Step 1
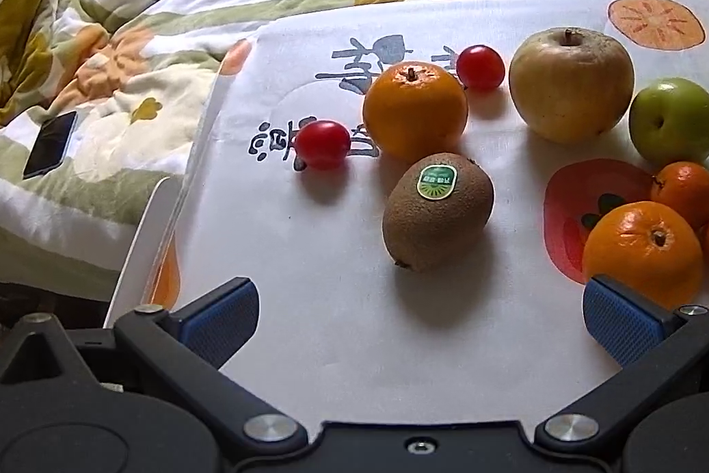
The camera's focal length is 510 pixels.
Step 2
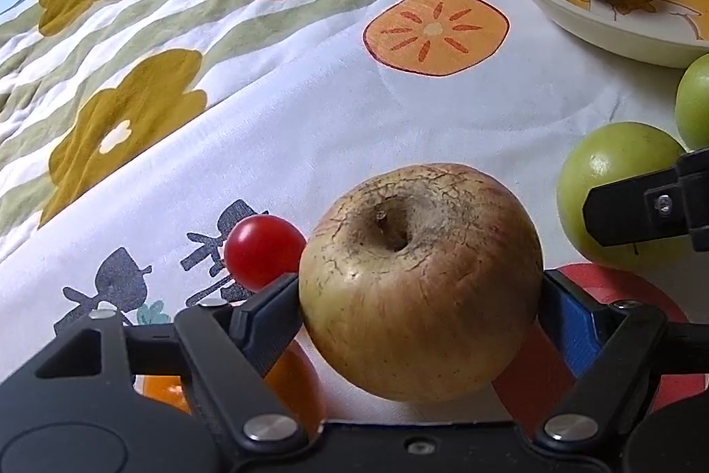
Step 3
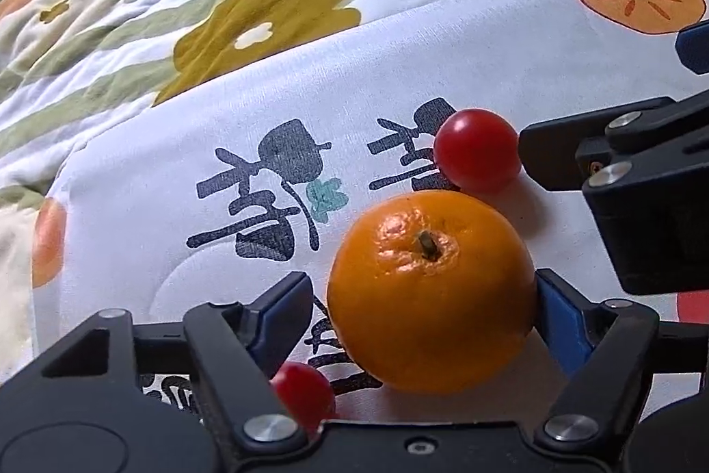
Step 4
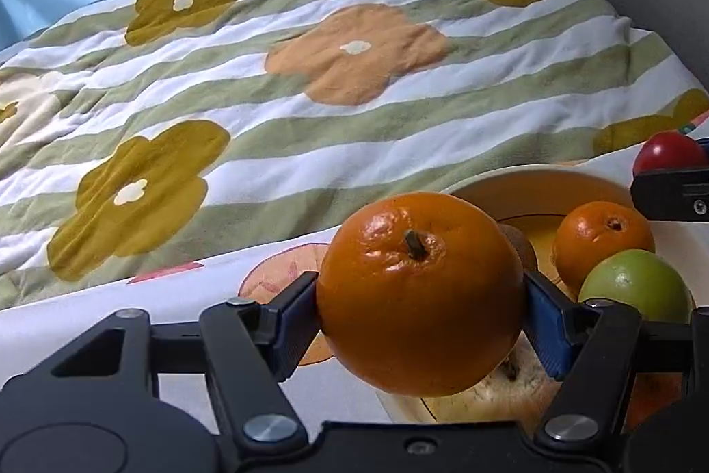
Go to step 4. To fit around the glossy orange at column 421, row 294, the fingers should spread 5.3 centimeters.
